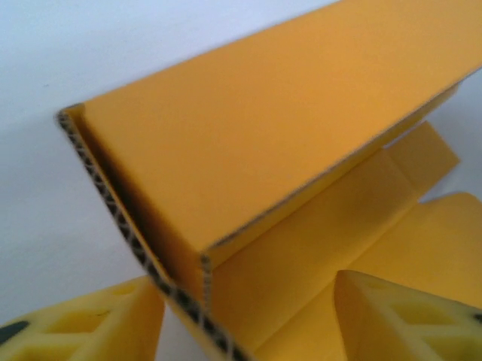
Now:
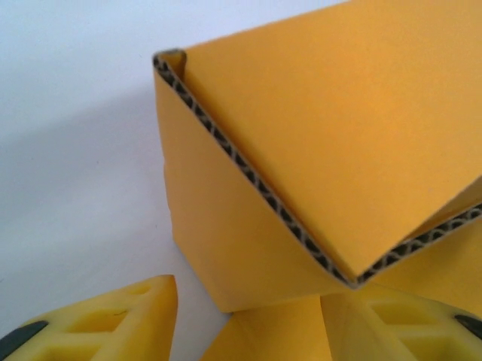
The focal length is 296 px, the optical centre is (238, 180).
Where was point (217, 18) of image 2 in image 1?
out of view
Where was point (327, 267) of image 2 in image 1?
moved
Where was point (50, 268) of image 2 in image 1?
out of view
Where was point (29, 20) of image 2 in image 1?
out of view
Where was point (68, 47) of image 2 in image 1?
out of view
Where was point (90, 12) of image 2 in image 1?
out of view
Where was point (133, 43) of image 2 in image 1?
out of view
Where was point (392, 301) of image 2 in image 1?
on the gripper
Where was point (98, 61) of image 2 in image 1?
out of view
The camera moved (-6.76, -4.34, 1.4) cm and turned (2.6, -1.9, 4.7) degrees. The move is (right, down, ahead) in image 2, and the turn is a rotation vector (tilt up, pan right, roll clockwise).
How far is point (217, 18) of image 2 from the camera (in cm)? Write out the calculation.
In image 1: out of view, so can't triangulate
Depth: about 20.4 cm
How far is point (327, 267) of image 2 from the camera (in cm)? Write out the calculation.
In image 1: it moved, so can't triangulate
Depth: about 5.1 cm
